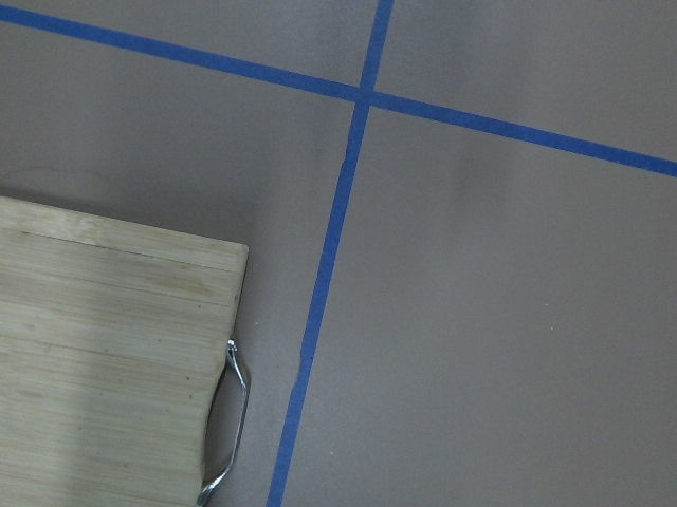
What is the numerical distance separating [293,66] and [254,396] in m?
0.230

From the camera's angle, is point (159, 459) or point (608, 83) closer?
point (159, 459)

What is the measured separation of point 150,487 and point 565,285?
1.035 ft

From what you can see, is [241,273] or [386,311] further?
[386,311]

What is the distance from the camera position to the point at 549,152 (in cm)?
34.8

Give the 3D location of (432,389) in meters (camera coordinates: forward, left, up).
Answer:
(0.347, -0.065, -0.097)

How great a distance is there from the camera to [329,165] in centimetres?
33.8

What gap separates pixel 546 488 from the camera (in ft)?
1.160

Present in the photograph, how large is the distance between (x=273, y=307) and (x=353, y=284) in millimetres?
58

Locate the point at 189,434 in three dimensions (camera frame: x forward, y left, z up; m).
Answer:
(0.320, 0.098, -0.120)

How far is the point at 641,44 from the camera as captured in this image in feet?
1.148

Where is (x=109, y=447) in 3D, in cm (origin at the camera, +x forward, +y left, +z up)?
(31.7, 15.0, -12.7)

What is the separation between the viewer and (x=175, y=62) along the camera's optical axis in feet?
1.084

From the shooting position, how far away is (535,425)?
13.85 inches

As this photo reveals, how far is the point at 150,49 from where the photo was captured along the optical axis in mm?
329

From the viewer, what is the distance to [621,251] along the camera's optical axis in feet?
1.156

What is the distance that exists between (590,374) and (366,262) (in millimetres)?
182

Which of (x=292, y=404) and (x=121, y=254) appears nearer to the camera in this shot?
(x=121, y=254)

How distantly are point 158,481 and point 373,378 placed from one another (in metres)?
0.157

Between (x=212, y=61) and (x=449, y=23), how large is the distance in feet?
0.544

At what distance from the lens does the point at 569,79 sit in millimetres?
347
